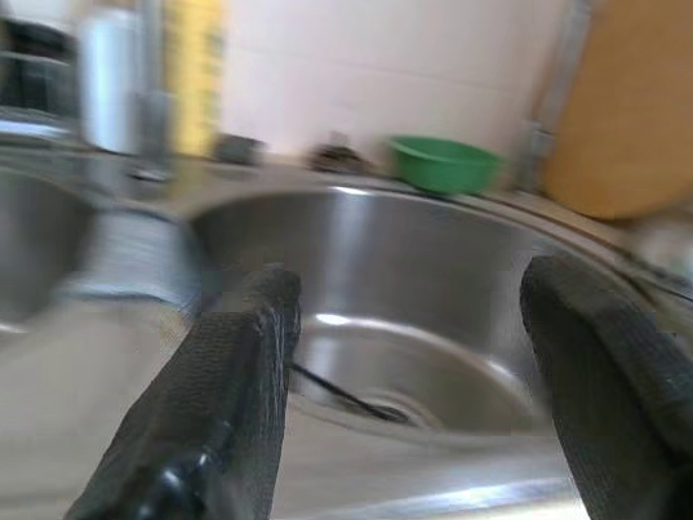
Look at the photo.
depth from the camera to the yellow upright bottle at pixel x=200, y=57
Around 19.8 inches.
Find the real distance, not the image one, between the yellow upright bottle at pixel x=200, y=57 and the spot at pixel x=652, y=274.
That's roughly 17.7 inches.
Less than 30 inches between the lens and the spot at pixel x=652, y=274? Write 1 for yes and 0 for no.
1
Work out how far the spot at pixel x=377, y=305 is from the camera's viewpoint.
The camera is 22.3 inches from the spot at pixel x=377, y=305.
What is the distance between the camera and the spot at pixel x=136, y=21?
18.1 inches or so.
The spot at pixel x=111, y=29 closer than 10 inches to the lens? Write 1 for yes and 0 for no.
0
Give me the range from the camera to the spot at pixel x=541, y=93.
25.3 inches.
